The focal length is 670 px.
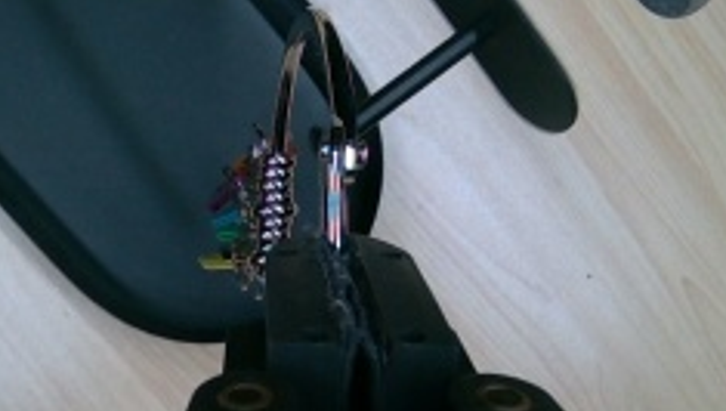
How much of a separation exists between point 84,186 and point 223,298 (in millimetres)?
82

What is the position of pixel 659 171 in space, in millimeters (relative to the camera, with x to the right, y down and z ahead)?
(151, -16, 370)

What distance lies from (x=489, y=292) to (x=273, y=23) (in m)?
0.168

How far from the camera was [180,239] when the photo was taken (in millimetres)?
307

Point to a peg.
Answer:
(418, 69)

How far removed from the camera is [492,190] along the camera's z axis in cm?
34.8

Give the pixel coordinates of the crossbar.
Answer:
[492, 23]

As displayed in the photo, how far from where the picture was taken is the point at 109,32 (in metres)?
0.301

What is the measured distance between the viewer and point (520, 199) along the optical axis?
0.351 m

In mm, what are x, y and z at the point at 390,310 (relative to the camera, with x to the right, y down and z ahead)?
(3, 14, 88)

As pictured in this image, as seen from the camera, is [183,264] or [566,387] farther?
[566,387]

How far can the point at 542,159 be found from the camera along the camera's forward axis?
0.354 meters

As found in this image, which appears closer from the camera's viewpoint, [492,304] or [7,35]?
[7,35]

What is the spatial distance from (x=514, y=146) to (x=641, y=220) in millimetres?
79

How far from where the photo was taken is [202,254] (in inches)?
12.15

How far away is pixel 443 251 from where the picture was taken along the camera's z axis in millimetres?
341

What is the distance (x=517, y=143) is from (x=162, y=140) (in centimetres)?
17.5

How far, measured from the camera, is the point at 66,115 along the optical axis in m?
0.296

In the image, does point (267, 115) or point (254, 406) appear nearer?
point (254, 406)
